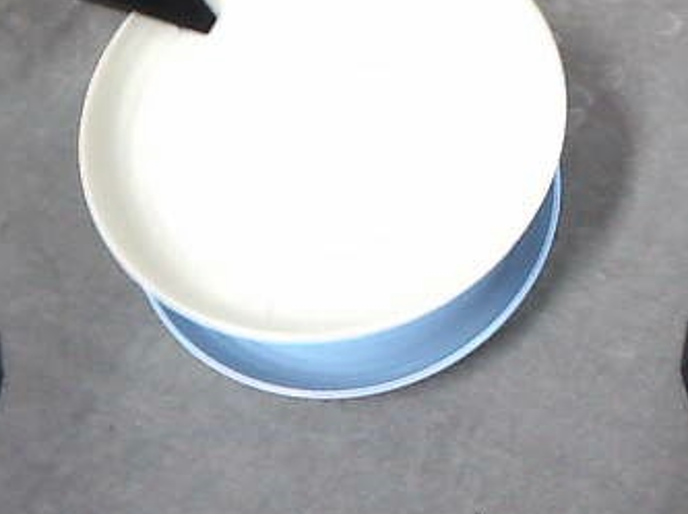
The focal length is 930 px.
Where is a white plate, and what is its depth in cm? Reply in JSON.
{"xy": [325, 129], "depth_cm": 39.4}
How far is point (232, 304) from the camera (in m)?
0.349
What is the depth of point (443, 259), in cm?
34.8
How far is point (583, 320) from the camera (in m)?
0.399
